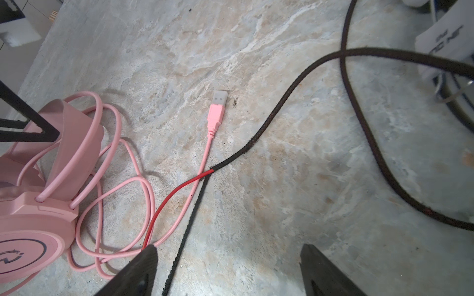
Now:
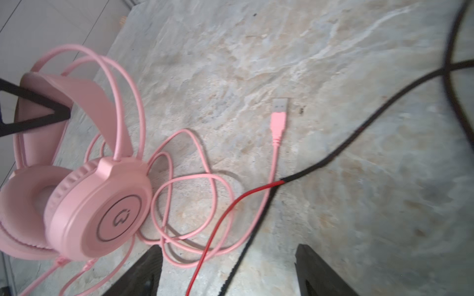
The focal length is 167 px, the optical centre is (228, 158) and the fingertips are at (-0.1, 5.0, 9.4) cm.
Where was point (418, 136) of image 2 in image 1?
[325, 116]
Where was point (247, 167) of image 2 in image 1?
[189, 163]
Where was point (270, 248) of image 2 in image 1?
[213, 237]
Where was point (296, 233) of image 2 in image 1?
[235, 219]
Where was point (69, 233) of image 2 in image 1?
out of view
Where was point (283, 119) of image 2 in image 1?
[220, 111]
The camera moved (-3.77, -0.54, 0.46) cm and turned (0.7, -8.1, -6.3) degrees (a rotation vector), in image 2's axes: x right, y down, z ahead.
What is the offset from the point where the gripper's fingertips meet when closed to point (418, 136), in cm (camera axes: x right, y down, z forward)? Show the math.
Match in image 1: (325, 116)
Lens distortion: small
Corrected for the turn = (325, 116) rotated by (-0.7, 8.1, 6.3) degrees = (364, 127)
Disparity in x = 364 - 418 = -54 px
Pixels from centre = 364 - 228 = 136 px
Depth = (focal length * move right - pixels from centre * move ahead) / disparity = (167 * (-3.77) - 136 * 0.46) / (-54) = (-629.59 - 62.56) / (-54) = -692.15 / (-54) = 12.8 cm
Right of the camera = (x - centre x) * depth / focal length = (418 - 228) * 12.8 / 167 = 14.6 cm
Down from the camera = (y - centre y) * depth / focal length = (136 - 158) * 12.8 / 167 = -1.7 cm
From the fingertips = (right, down, depth) - fingertips = (14.6, -1.7, 12.8) - (-0.1, 5.0, 9.4) = (14.7, -6.7, 3.4) cm
Between the fingers? no
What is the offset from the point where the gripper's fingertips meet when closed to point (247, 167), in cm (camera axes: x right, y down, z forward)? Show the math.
Match in image 1: (189, 163)
Lens distortion: small
Corrected for the turn = (189, 163) rotated by (-0.7, 8.1, 6.3) degrees = (213, 162)
Disparity in x = 213 - 247 = -34 px
Pixels from centre = 213 - 228 = -15 px
Depth = (focal length * move right - pixels from centre * move ahead) / disparity = (167 * (-3.77) - (-15) * 0.46) / (-34) = (-629.59 - (-6.9)) / (-34) = -622.69 / (-34) = 18.3 cm
Right of the camera = (x - centre x) * depth / focal length = (247 - 228) * 18.3 / 167 = 2.1 cm
Down from the camera = (y - centre y) * depth / focal length = (167 - 158) * 18.3 / 167 = 1.0 cm
From the fingertips = (right, down, depth) - fingertips = (2.1, 1.0, 18.3) - (-0.1, 5.0, 9.4) = (2.2, -4.0, 8.9) cm
Between the fingers? no
